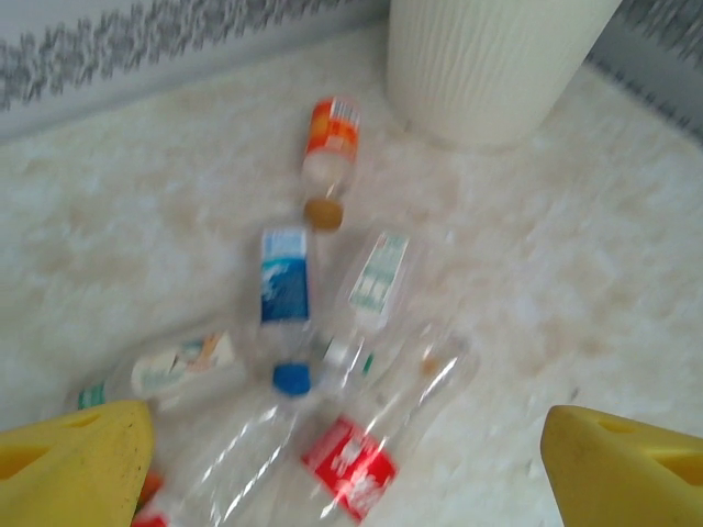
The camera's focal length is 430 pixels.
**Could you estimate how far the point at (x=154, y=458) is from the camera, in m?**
0.346 m

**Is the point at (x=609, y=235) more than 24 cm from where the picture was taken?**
yep

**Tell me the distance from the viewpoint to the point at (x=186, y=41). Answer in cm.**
55.3 cm

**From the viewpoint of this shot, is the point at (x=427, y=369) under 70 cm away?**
yep

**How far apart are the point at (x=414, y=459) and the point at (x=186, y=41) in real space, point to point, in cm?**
55.8 cm

